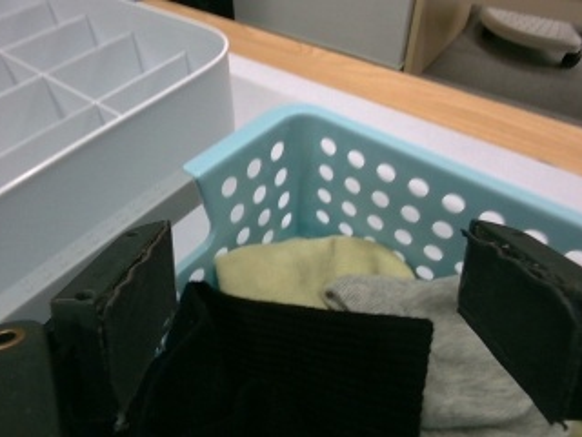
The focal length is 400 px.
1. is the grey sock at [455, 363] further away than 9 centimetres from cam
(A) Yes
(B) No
A
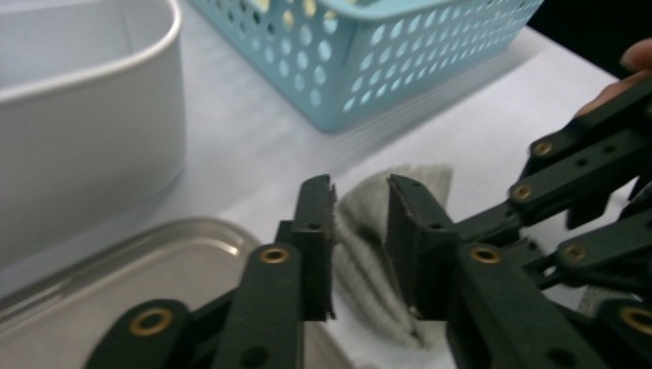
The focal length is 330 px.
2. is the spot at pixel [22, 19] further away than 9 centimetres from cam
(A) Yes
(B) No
A
